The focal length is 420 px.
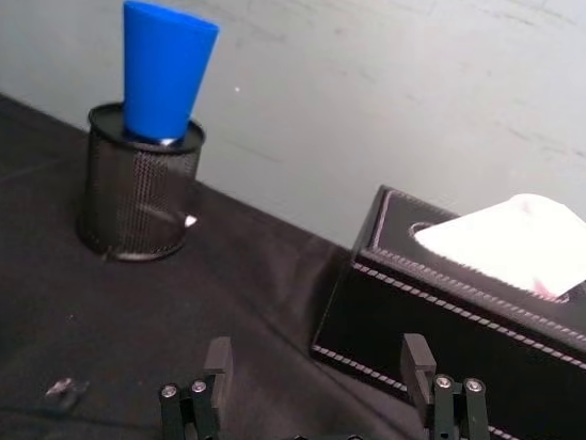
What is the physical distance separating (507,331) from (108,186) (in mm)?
274

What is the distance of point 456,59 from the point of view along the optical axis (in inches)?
22.45

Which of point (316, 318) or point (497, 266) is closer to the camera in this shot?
point (497, 266)

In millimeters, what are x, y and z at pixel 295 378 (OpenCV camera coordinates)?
(1, 103, 275)

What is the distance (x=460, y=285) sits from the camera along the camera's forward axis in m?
0.26

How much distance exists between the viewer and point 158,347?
0.26 m

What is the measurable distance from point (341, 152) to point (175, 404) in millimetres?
579

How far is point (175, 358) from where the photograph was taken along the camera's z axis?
260mm

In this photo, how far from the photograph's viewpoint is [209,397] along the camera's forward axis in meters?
0.14

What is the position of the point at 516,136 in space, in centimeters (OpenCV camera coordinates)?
(30.9, -11.6, 58.2)

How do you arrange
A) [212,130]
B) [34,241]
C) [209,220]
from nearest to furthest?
1. [34,241]
2. [209,220]
3. [212,130]

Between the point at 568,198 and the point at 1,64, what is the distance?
1057 millimetres

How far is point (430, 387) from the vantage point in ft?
0.47

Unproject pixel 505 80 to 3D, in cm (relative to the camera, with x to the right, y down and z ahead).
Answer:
(28.4, -18.7, 56.0)

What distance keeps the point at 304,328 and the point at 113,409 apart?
14.3cm

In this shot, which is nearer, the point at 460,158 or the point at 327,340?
the point at 327,340

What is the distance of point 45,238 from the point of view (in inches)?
12.33

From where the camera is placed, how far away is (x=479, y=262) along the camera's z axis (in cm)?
28.2

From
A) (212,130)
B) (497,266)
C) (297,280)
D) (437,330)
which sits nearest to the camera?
(437,330)

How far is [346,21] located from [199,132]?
378mm

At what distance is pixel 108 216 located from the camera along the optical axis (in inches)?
11.99

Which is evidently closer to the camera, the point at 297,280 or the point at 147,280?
the point at 147,280

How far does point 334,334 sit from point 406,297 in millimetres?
58
